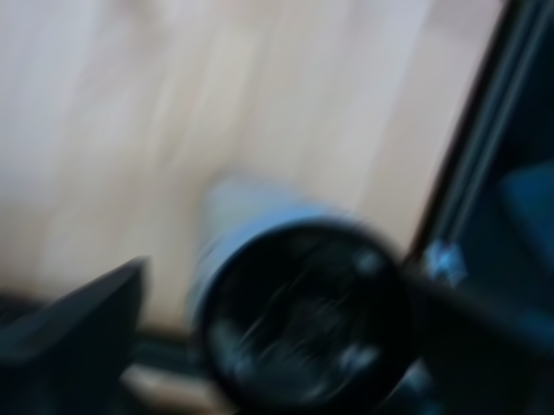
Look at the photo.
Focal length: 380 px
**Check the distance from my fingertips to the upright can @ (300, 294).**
Approximately 21 mm.

